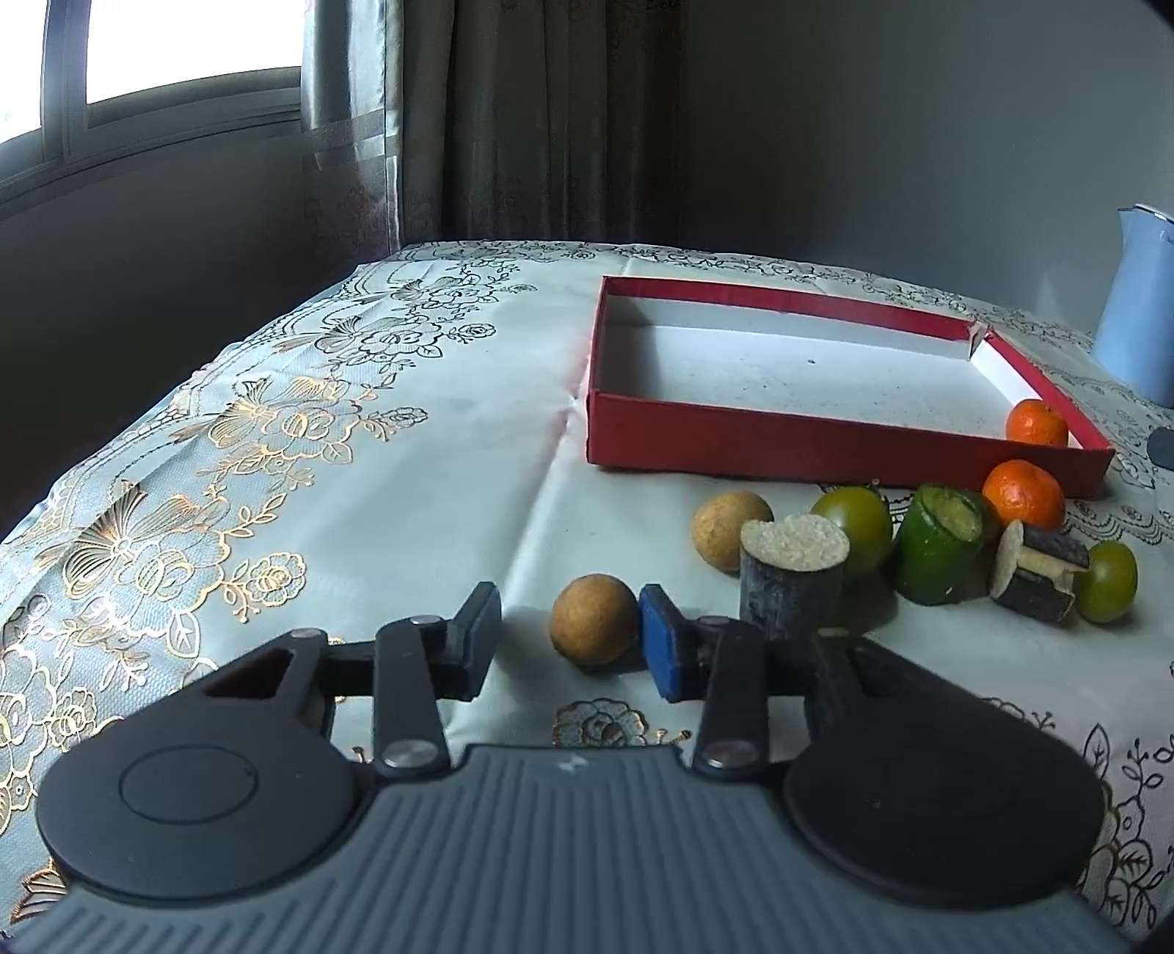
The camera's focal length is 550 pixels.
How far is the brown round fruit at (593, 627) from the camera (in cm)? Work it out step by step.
Real size: about 2.6 cm
Opposite edges: (593, 574), (593, 666)
Apparent size = 666 - 574 = 92 px
Distance = focal length * real size / apparent size = 550 * 2.6 / 92 = 15.5 cm
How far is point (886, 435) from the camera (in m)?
0.205
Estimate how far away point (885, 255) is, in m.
1.043
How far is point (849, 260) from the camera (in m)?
1.100
